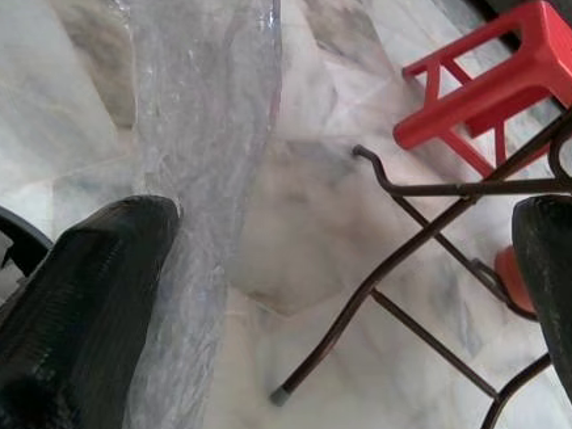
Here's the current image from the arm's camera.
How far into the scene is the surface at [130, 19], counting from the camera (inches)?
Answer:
5 in
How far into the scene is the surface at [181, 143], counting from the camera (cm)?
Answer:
12 cm
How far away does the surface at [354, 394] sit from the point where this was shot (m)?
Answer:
1.02 m
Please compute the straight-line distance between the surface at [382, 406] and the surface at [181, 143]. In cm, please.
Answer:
104 cm
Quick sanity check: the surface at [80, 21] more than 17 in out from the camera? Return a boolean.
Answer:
true
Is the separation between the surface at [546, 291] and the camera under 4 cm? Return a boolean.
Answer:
false
